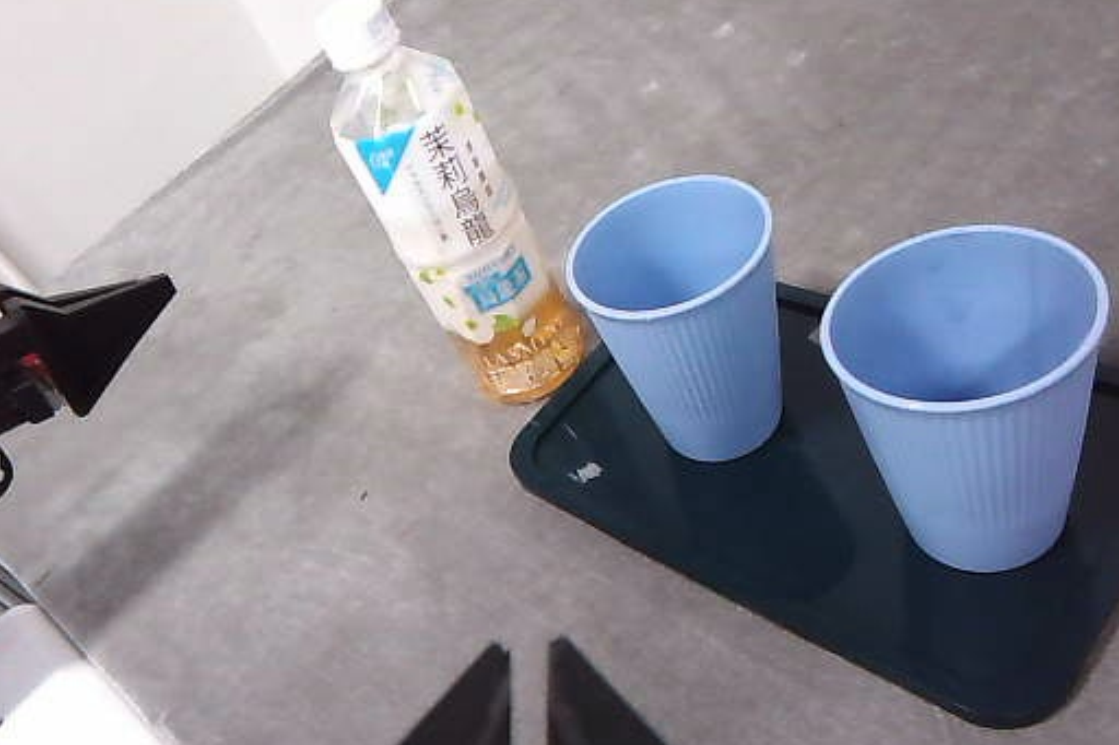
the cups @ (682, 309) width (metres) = 0.074
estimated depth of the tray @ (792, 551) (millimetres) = 398
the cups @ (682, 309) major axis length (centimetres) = 12.1
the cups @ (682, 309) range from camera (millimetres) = 360
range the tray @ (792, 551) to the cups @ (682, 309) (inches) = 4.4
